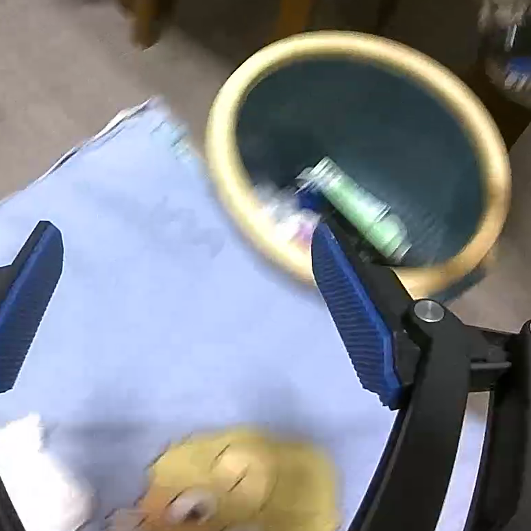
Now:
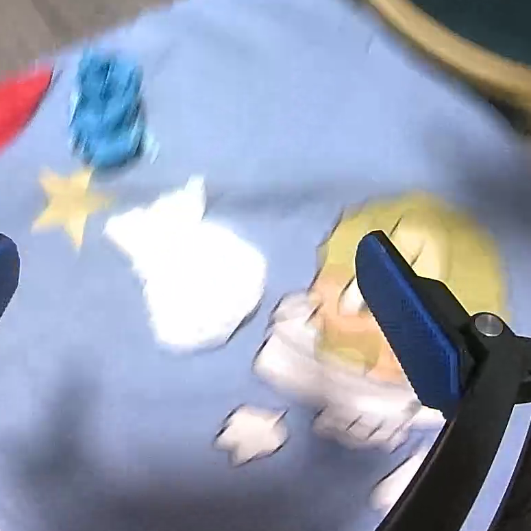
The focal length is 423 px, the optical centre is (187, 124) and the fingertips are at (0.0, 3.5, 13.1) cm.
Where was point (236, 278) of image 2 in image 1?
[72, 494]
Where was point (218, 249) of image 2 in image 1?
[55, 473]
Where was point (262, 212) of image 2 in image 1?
[93, 440]
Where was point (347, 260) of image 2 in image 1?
[172, 482]
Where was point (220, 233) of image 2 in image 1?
[56, 460]
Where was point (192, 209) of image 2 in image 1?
[32, 440]
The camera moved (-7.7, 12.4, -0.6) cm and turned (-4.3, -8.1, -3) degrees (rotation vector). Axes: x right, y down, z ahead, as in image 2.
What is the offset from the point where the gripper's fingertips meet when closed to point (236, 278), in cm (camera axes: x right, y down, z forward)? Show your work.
Same point in image 1: (72, 494)
Lens distortion: too large to triangulate
Depth by eye ~ 19.8 cm
Right of the camera ~ 2.4 cm
Down from the camera ~ 7.6 cm
Offset = (right, down, depth) - fingertips = (2.4, 7.6, 19.8) - (0.0, 3.5, 13.1) = (2.4, 4.1, 6.7) cm
Between the fingers? no
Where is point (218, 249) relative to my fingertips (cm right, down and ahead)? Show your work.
Same point in image 1: (55, 473)
Lens distortion: too large to triangulate
Depth by eye ~ 20.7 cm
Right of the camera ~ 1.6 cm
Down from the camera ~ 6.3 cm
Offset = (right, down, depth) - fingertips = (1.6, 6.3, 20.7) - (0.0, 3.5, 13.1) = (1.6, 2.8, 7.6) cm
Between the fingers? no
